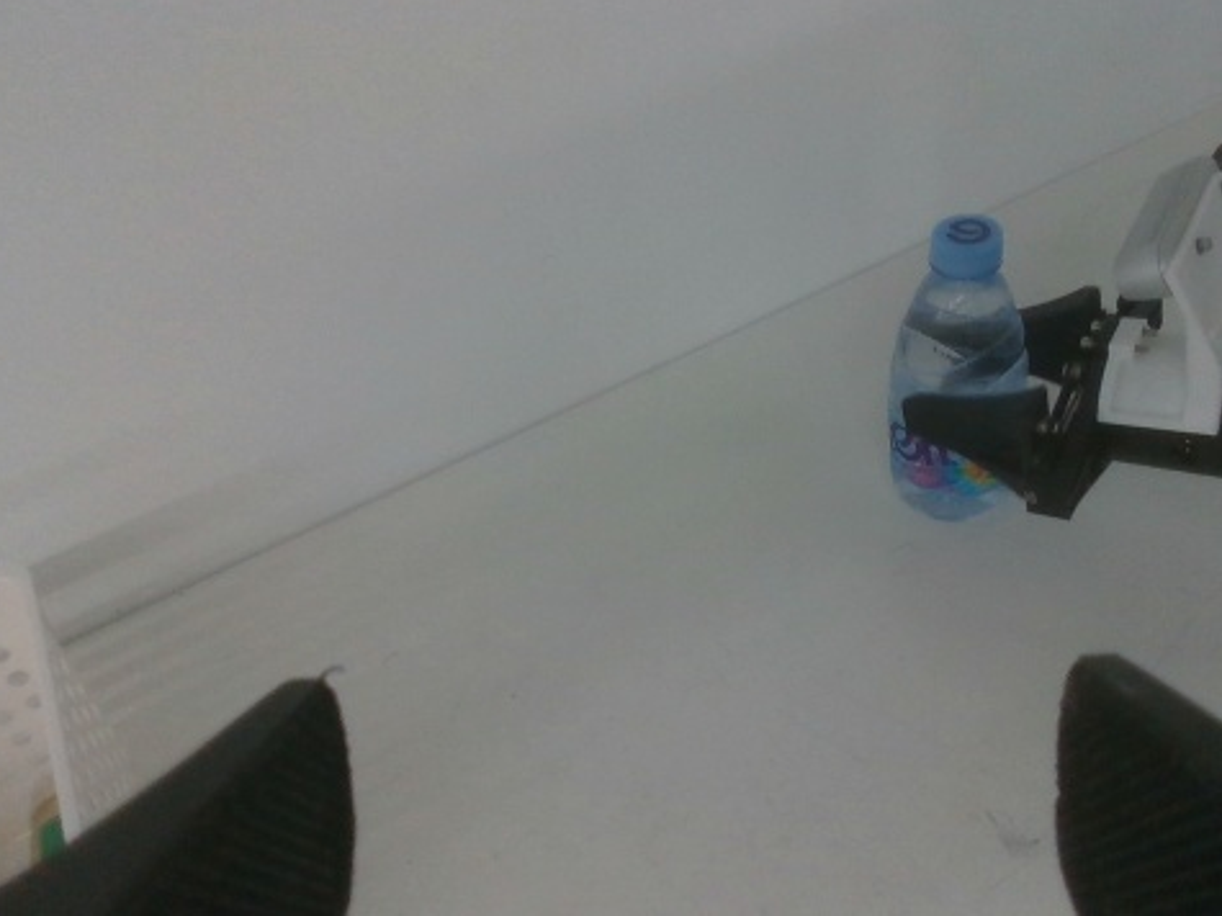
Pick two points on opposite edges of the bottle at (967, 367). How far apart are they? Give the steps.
True size: about 6.1 cm
Edge pixels: (891, 367), (1025, 367)
Size in pixels = 1025 - 891 = 134 px
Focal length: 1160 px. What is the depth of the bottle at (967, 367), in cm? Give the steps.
Depth = focal length * true size / size in pixels = 1160 * 6.1 / 134 = 52.8 cm
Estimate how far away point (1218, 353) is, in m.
0.480
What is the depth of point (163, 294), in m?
0.551
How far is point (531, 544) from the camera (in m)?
0.644
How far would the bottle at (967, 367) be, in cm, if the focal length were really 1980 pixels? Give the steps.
Depth = focal length * true size / size in pixels = 1980 * 6.1 / 134 = 90.1 cm
